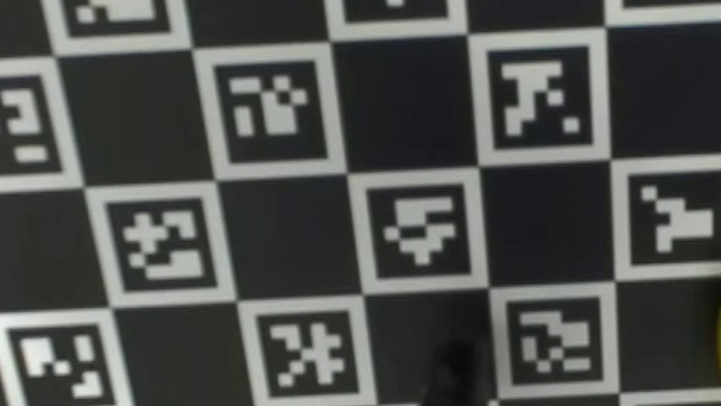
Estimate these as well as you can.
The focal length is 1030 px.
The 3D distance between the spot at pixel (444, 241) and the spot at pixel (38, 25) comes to 6.6 cm.
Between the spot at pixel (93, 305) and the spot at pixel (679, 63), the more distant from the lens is the spot at pixel (93, 305).
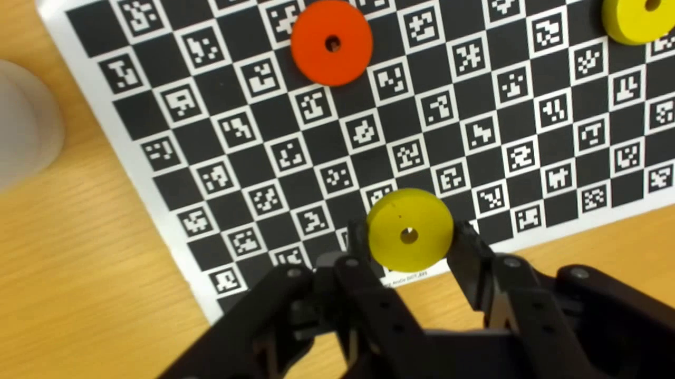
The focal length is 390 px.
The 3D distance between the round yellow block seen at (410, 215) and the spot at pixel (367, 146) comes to 5.7 cm.
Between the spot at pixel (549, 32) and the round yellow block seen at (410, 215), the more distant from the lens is the spot at pixel (549, 32).
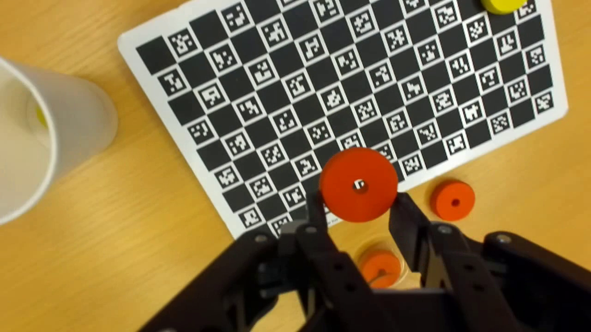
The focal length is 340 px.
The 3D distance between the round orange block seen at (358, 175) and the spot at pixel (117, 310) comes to 26.2 cm.
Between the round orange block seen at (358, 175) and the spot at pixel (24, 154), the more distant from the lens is the spot at pixel (24, 154).
